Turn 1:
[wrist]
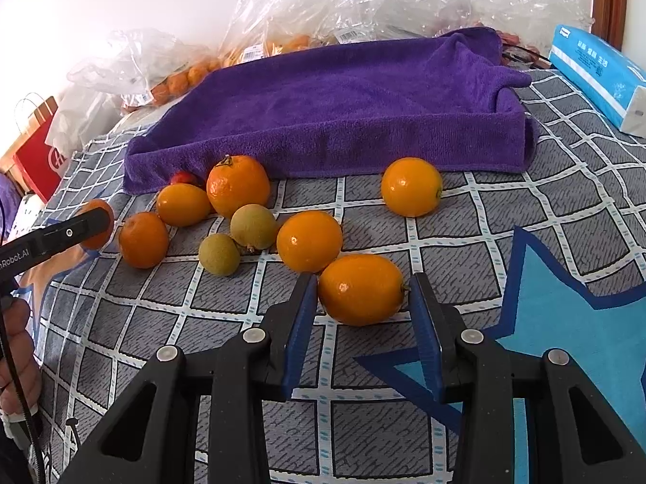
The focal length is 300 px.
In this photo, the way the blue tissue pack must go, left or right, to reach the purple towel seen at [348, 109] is left.
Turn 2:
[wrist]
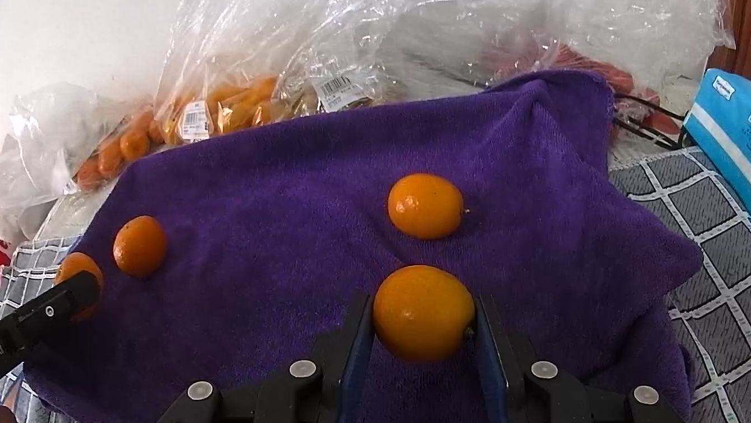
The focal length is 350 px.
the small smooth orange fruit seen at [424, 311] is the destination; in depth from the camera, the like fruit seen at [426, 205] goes closer
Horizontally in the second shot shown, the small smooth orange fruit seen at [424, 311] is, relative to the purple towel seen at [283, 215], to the right.
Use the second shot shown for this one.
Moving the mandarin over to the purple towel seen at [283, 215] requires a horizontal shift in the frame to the right.
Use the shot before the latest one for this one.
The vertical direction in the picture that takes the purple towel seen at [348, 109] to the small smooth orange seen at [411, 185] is down.
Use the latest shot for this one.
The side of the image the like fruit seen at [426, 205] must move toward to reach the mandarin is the left.
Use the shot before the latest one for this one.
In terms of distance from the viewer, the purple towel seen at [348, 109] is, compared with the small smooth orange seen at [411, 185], farther.
